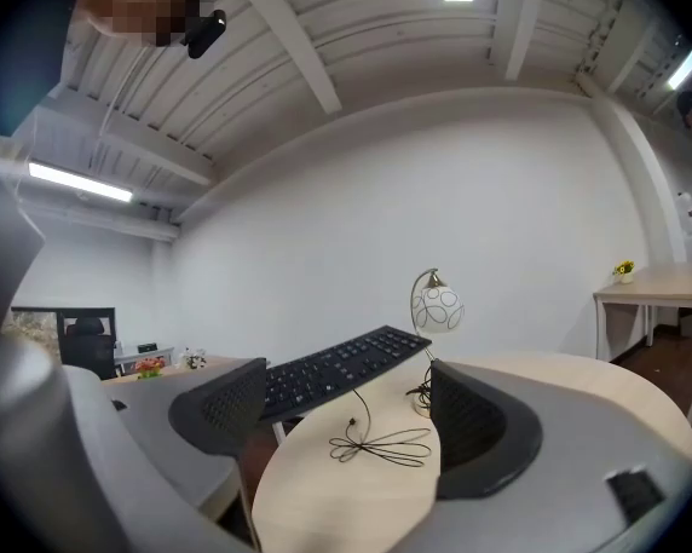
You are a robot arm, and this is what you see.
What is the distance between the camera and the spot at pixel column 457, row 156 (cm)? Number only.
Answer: 109.1
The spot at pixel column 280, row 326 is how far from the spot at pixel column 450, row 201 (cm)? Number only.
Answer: 170.0
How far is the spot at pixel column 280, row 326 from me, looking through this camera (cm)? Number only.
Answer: 156.0
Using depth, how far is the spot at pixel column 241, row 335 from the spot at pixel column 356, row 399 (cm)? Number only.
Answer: 159.8
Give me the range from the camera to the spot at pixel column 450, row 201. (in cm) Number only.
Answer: 112.8
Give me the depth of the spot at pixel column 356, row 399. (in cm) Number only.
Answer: 60.5
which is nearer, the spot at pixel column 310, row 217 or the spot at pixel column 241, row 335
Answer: spot at pixel column 310, row 217
